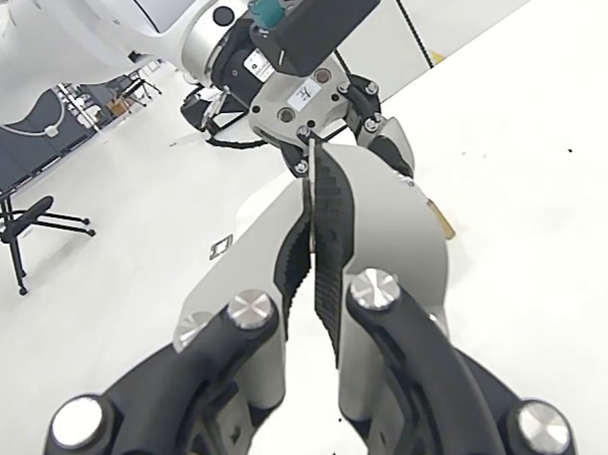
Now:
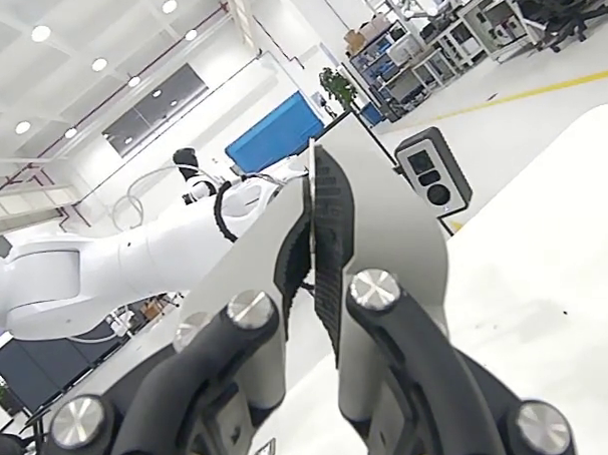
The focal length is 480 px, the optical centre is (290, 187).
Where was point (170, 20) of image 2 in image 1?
out of view
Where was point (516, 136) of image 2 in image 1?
out of view
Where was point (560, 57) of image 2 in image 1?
out of view
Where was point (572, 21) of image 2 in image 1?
out of view
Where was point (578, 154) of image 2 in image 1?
out of view
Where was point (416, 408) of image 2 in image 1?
on the gripper
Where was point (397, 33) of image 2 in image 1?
out of view
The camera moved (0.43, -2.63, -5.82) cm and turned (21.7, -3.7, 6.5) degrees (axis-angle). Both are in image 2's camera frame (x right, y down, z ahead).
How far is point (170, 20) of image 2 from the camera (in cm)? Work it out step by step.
Same point in image 1: out of view, so can't triangulate
Depth ≈ 682.1 cm
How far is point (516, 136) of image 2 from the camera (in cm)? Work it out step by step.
Same point in image 1: out of view, so can't triangulate
Depth ≈ 360.3 cm
